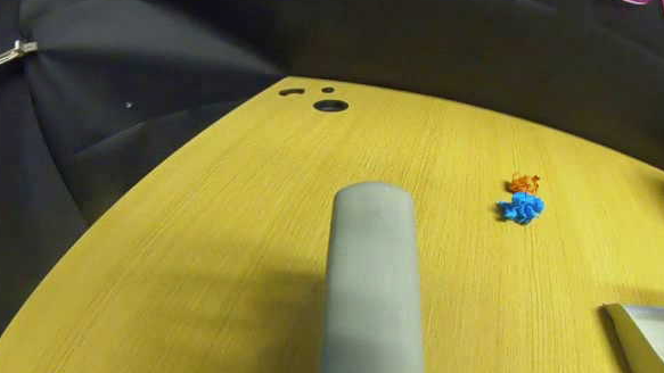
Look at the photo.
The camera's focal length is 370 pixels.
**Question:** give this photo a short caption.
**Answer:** crumpled orange and blue bits on a wooden table

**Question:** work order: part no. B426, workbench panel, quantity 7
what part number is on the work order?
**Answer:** the part number is B426.

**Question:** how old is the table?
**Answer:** i can't tell the table's age from a photo.

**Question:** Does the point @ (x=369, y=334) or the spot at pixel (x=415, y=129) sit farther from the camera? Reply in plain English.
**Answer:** Of the two, the point @ (x=369, y=334) and the spot at pixel (x=415, y=129), the farther is the spot at pixel (x=415, y=129).

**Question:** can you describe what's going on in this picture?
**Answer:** a yellowish wood-grain table with a curved edge sits against dark black fabric, with a rounded grey piece sticking up from the bottom of the view. toward the right there are two small crumpled things, one orange and one blue, and part of a pale tray or box shows in the lower right corner. there are also a few dark holes or spots near the far corner of the table.

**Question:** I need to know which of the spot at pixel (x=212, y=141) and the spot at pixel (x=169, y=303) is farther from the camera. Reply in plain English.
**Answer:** Out of the spot at pixel (x=212, y=141) and the spot at pixel (x=169, y=303), the one further from the camera is the spot at pixel (x=212, y=141).

